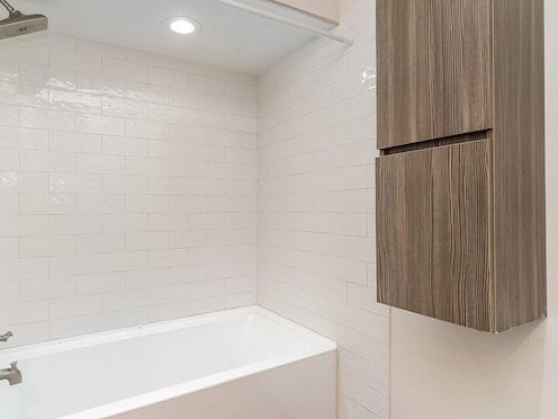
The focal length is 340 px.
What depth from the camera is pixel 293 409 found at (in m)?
1.68

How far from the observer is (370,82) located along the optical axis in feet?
5.52

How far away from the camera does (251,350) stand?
2.23 m

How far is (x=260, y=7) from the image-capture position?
174cm

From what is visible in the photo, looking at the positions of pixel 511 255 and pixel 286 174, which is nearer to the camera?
pixel 511 255

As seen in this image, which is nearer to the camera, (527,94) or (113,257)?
(527,94)

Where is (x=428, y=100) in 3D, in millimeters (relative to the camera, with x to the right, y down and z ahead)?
(444, -324, 1050)

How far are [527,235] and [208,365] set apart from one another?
193 cm

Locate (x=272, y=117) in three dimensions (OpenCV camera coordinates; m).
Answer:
(-0.05, -0.64, 2.43)

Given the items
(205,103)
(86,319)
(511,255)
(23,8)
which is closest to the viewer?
(511,255)

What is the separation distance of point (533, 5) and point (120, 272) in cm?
227

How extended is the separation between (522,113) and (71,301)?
7.48ft

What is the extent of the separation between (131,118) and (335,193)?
1349mm

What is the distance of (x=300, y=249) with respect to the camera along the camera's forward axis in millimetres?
2156

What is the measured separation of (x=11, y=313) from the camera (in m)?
1.80

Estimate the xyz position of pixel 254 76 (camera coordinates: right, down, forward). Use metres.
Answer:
(-0.18, -1.00, 2.58)

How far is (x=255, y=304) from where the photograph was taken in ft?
8.50

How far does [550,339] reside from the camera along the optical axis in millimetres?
1091

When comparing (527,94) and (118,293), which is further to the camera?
(118,293)

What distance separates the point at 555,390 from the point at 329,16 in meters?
1.85

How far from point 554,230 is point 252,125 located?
1951 millimetres

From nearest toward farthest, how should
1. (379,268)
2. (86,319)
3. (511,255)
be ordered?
(511,255) < (379,268) < (86,319)

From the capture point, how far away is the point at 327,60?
1941mm
